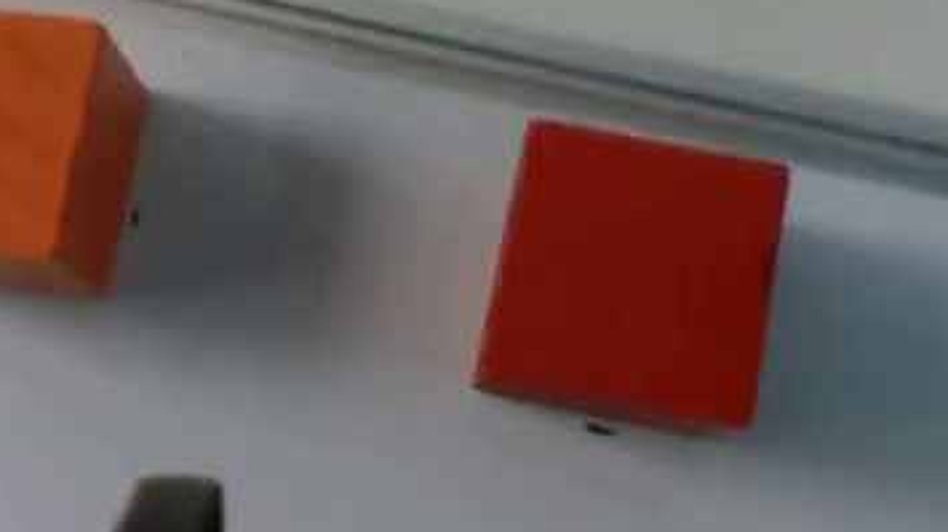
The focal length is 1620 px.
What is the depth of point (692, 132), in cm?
34.9
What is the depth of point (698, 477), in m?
0.33
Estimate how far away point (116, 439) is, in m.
0.34
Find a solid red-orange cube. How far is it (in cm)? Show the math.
Position in the image: (636, 268)
Opposite edges: (610, 412), (663, 142)
Span in pixels = sqrt((663 - 610)^2 + (412 - 142)^2) = 275 px
Real span ≈ 5.0 cm
Depth = focal length * real span / span in pixels = 1620 * 5.0 / 275 = 29.5 cm
